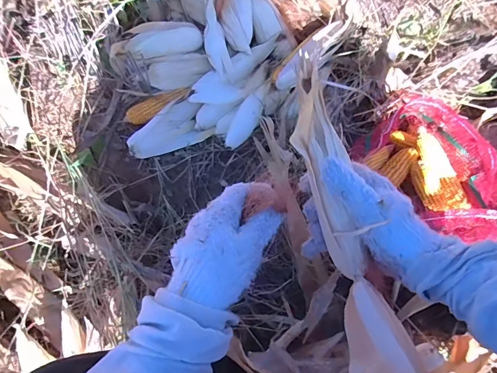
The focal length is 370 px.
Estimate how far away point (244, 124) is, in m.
0.756
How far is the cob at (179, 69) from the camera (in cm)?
81.3
